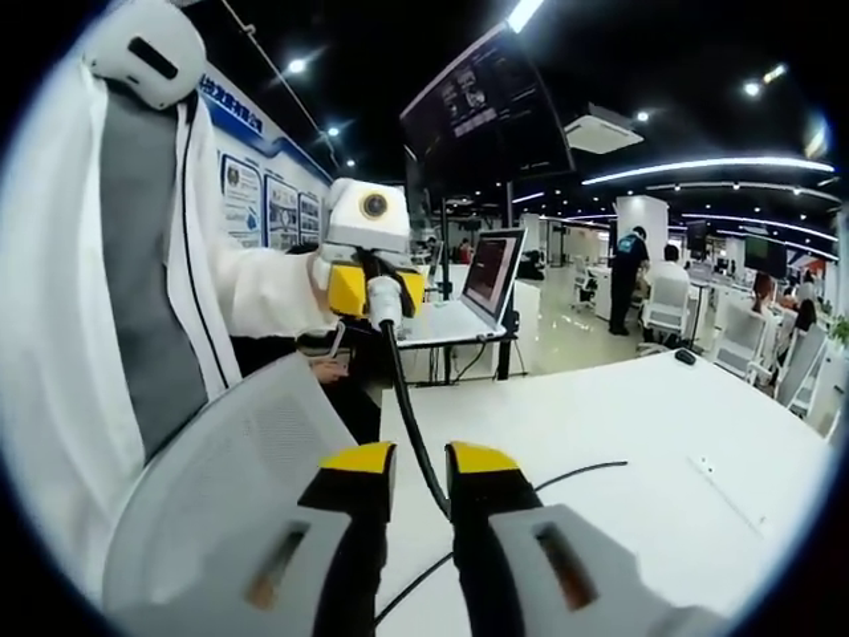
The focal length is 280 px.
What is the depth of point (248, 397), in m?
0.255
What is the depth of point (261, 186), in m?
2.047
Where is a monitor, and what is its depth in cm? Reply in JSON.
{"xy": [487, 288], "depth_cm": 73.9}
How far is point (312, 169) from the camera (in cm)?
331.0
